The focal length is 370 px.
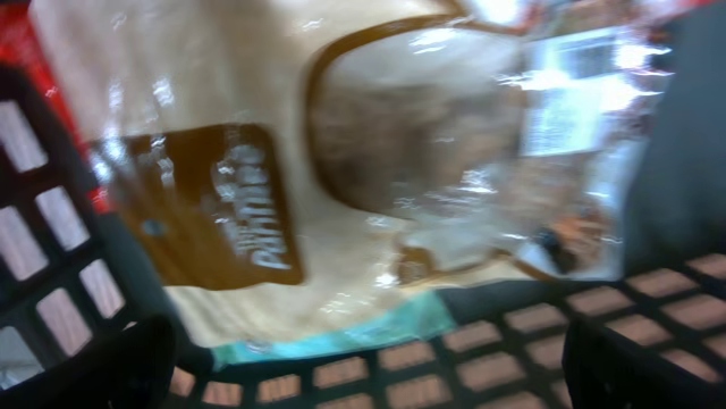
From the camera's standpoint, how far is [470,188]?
0.161 meters

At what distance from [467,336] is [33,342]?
18.8cm

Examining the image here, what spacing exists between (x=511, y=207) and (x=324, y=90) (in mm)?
102

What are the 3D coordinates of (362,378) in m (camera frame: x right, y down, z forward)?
(-0.001, 0.089, 0.188)

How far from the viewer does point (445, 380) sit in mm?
178

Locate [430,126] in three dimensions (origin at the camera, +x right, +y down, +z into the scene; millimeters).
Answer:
(26, -31, 144)

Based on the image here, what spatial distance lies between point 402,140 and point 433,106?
18 mm

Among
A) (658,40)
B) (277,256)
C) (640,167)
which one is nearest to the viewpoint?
(277,256)

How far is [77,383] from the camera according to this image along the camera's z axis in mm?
61

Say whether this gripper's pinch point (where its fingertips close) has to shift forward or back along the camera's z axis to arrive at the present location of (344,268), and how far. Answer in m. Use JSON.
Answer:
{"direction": "forward", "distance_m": 0.066}

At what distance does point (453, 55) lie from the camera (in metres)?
0.138

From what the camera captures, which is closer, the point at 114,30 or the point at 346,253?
the point at 114,30

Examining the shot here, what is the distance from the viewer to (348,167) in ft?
0.450

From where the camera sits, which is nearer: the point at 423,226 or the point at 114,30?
the point at 114,30

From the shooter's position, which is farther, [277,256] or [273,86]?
[277,256]

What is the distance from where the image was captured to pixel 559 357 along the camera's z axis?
0.573 feet

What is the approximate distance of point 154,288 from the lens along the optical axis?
179 millimetres

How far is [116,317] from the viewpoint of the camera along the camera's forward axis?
6.61 inches

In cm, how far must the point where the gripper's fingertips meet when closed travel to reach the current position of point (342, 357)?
11.3

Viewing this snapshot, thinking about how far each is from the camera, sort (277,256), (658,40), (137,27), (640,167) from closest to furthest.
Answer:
(137,27) → (277,256) → (658,40) → (640,167)

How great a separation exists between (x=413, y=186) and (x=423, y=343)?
0.095m

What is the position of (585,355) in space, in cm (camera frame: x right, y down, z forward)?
(5.1, 3.4, 8.4)

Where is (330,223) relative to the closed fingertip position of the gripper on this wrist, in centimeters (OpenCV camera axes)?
(-1.2, -2.7, 5.0)

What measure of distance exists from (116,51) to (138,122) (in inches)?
0.89

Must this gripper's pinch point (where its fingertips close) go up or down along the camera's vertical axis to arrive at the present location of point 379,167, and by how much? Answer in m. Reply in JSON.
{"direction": "up", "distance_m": 0.048}

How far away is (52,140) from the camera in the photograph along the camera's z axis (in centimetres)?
14.9

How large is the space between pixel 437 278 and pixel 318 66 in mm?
119
